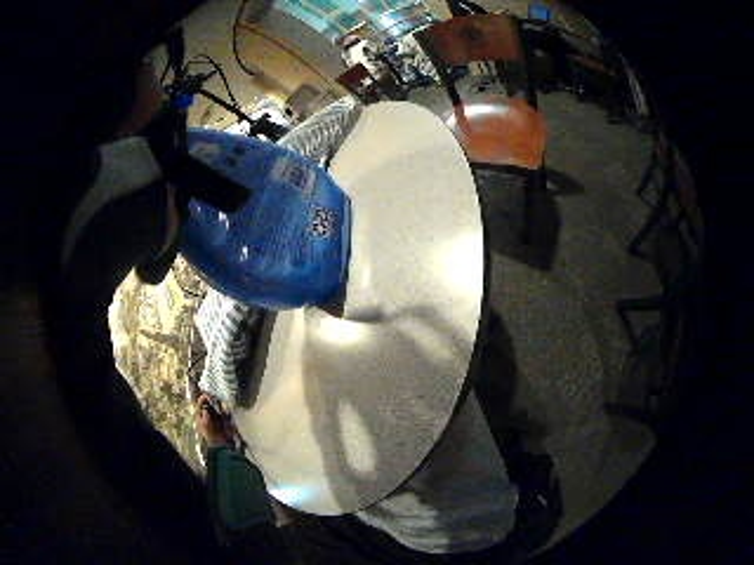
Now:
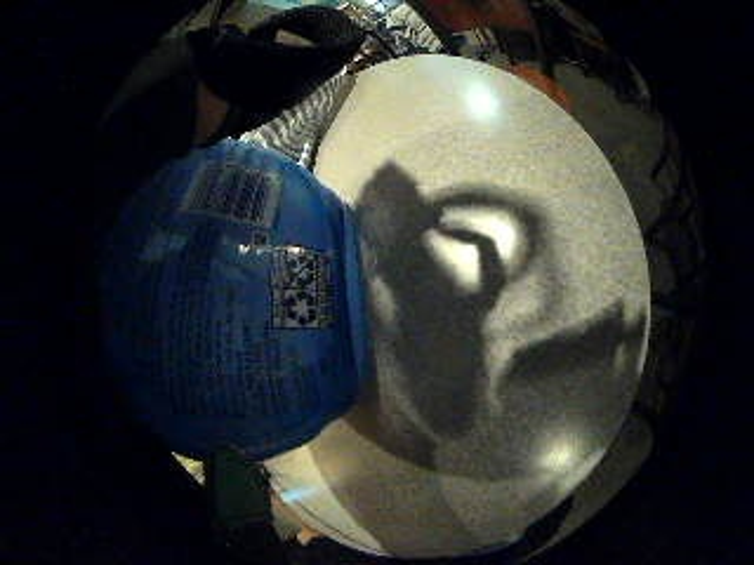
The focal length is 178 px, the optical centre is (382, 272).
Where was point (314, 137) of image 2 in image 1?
[327, 155]
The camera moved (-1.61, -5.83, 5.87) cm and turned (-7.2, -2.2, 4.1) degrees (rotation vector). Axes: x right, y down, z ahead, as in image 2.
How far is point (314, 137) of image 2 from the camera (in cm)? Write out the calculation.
Match in image 1: (327, 155)
Lens distortion: too large to triangulate
Estimated depth ~ 14.5 cm
